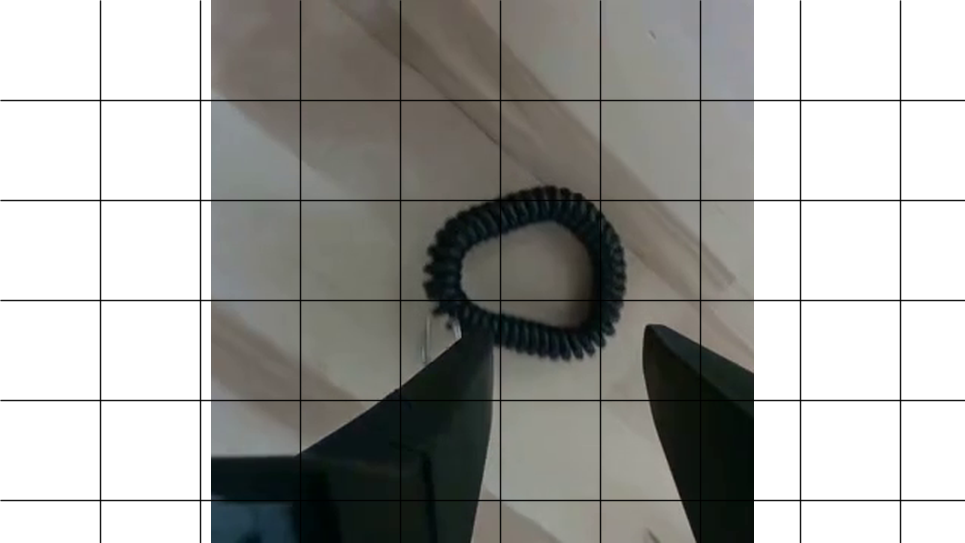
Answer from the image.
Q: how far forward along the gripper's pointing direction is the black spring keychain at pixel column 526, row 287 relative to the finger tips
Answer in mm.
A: 43
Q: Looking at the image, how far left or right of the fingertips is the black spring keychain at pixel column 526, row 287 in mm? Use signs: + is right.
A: -12
